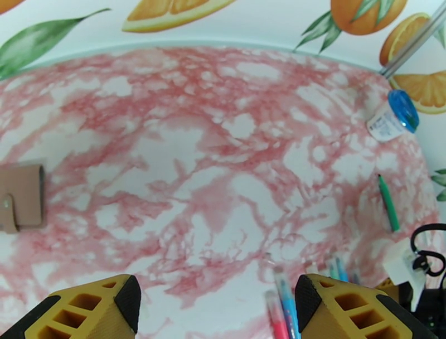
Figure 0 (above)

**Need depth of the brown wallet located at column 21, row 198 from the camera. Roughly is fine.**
Looking through the camera, the brown wallet located at column 21, row 198 is about 20 centimeters away.

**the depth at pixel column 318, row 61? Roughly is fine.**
The z-distance from the camera to pixel column 318, row 61 is 45 centimeters.

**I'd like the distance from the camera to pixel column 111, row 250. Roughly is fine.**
The estimated depth of pixel column 111, row 250 from the camera is 23 centimeters.

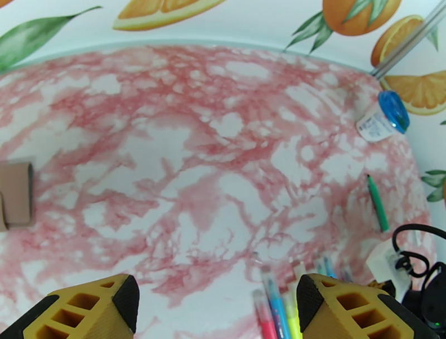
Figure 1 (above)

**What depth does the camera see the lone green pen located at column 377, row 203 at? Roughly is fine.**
The estimated depth of the lone green pen located at column 377, row 203 from the camera is 37 centimeters.

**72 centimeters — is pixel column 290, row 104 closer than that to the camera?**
yes

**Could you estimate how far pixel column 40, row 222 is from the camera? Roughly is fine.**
Pixel column 40, row 222 lies at roughly 21 centimeters from the camera.

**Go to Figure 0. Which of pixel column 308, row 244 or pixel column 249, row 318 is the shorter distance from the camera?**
Of pixel column 308, row 244 and pixel column 249, row 318, the shallower in depth is pixel column 249, row 318.

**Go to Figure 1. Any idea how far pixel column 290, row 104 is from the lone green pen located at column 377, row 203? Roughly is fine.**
Taking depth into account, pixel column 290, row 104 and the lone green pen located at column 377, row 203 are 25 centimeters apart.

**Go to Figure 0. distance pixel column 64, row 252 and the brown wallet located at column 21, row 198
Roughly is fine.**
In the real scene, pixel column 64, row 252 and the brown wallet located at column 21, row 198 are separated by 8 centimeters, point to point.

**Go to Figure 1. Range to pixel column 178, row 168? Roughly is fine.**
The camera is separated from pixel column 178, row 168 by 28 centimeters.

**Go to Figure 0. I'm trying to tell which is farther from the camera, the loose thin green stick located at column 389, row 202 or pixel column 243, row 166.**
Between the loose thin green stick located at column 389, row 202 and pixel column 243, row 166, the greater distance from the camera belongs to the loose thin green stick located at column 389, row 202.

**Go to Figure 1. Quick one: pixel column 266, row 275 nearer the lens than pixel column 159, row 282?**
no

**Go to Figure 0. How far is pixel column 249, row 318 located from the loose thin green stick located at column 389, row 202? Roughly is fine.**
A straight line from pixel column 249, row 318 to the loose thin green stick located at column 389, row 202 would be 33 centimeters long.

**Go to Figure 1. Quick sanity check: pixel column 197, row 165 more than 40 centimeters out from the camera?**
no

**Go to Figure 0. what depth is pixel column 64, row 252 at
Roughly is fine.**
The range from the camera to pixel column 64, row 252 is 21 centimeters.

